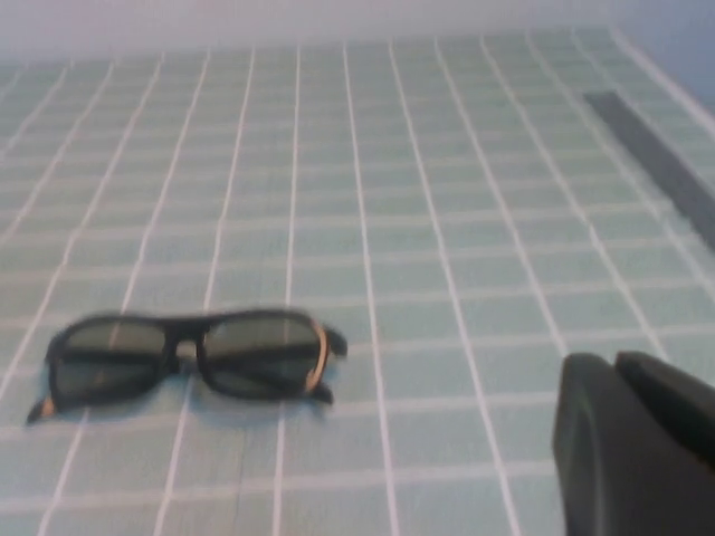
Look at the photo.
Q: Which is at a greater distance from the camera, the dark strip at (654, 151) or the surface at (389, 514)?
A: The dark strip at (654, 151).
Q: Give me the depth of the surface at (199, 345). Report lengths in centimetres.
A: Roughly 35.1 cm.
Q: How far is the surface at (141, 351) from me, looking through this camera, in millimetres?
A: Roughly 360 mm.
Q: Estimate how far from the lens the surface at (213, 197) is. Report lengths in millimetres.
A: Roughly 532 mm.
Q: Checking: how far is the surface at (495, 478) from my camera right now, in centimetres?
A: Roughly 31.5 cm.
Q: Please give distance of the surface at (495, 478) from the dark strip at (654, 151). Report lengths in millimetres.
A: Roughly 368 mm.
